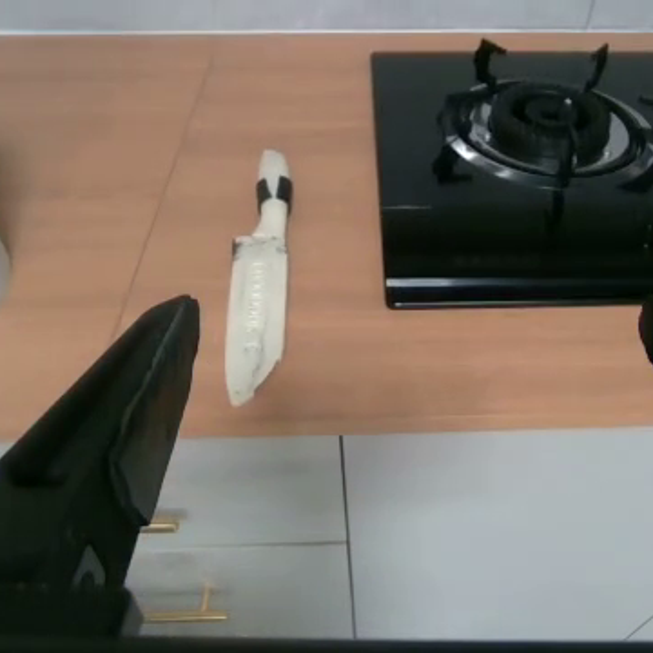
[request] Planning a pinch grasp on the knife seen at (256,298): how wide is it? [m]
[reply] 0.038 m
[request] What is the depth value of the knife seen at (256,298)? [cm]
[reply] 38.9 cm
